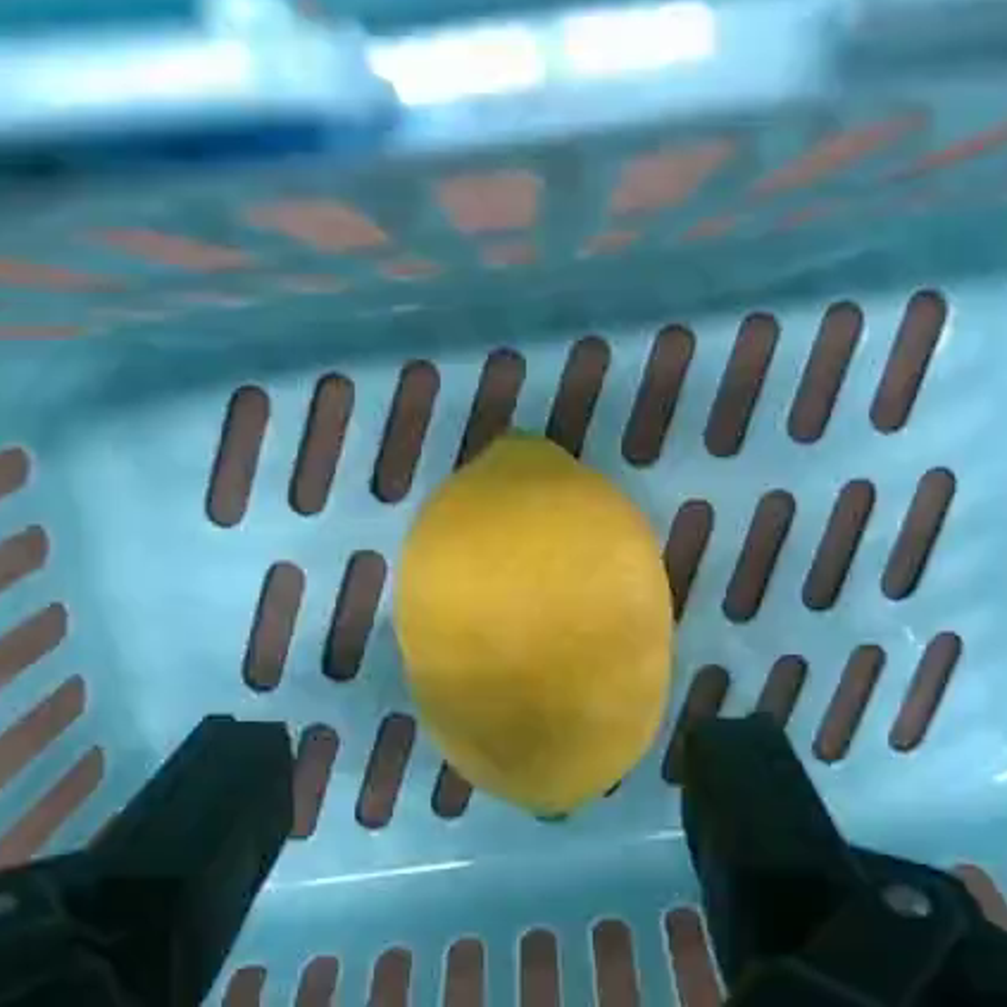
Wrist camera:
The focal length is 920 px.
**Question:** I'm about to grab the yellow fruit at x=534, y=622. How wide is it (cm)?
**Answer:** Around 7.4 centimetres.

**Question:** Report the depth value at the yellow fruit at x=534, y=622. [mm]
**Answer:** Around 190 millimetres.

